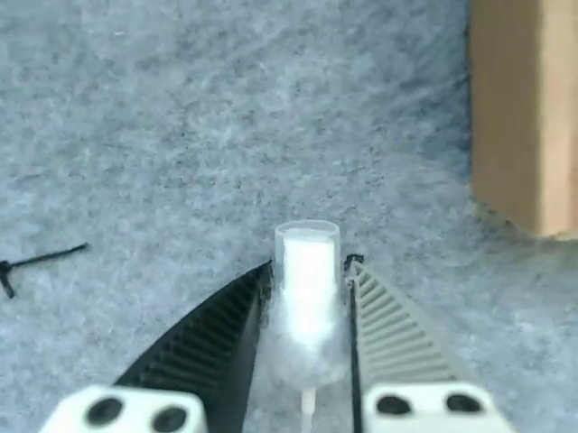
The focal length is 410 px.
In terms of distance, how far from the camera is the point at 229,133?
0.402ft

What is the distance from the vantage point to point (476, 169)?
11.3 cm

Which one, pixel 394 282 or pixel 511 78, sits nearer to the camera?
pixel 511 78

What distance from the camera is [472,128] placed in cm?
11.1

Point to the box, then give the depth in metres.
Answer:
(519, 118), 0.083 metres

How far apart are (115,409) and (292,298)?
55mm

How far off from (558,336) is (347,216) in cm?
8.2

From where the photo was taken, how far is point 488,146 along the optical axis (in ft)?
0.335

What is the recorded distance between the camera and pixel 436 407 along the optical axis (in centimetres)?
7.3

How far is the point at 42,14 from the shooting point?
116 mm

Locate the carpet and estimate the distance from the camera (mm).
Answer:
(36, 262), 143 mm

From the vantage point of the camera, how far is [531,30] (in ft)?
0.237

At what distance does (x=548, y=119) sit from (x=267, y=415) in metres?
0.136

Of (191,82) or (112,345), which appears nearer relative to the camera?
(191,82)

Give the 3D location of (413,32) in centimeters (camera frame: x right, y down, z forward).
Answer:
(3.3, -4.9, 10.9)

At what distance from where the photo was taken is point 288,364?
12.2 centimetres

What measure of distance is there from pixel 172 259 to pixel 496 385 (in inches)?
4.78

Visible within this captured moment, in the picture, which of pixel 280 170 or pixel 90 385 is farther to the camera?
pixel 90 385

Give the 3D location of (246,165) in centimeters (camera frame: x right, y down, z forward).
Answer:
(-1.3, -1.6, 12.5)
